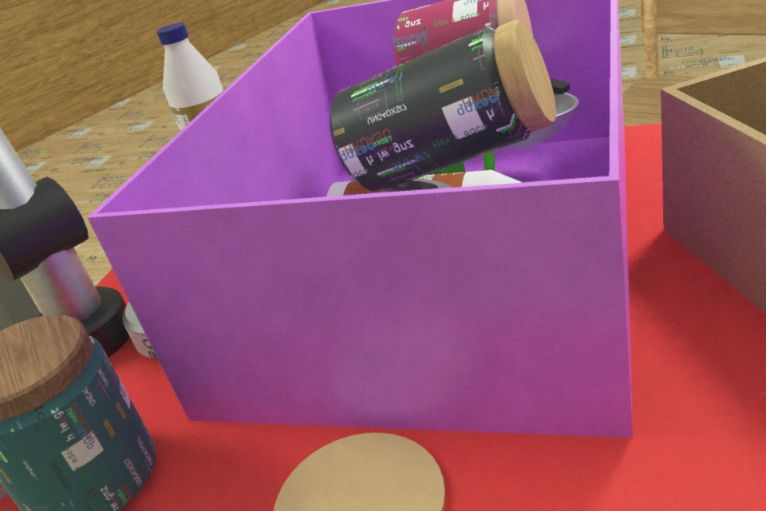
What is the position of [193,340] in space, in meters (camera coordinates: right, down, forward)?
(-0.122, 0.055, 0.473)

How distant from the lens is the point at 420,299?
406 millimetres

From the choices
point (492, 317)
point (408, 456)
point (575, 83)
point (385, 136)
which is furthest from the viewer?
point (575, 83)

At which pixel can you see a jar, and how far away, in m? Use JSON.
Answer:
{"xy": [443, 108], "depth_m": 0.458}

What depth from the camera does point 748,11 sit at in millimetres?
1459

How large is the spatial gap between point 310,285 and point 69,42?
3961 millimetres

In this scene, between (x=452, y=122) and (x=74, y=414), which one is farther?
(x=452, y=122)

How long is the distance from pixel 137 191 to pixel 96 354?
10.6 centimetres

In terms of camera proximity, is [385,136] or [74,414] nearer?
[74,414]

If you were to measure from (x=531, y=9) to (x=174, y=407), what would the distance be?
47.5 cm

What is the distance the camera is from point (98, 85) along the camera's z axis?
13.199 feet

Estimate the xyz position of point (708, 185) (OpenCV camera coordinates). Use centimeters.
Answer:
(22.5, -4.8, 50.6)

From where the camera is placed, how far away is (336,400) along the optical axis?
18.55 inches

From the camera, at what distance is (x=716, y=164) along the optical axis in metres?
0.489

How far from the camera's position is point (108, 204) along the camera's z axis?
0.446 metres

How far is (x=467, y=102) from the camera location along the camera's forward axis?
451 millimetres

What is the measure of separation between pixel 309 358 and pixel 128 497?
144mm

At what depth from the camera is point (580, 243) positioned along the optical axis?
0.360 m
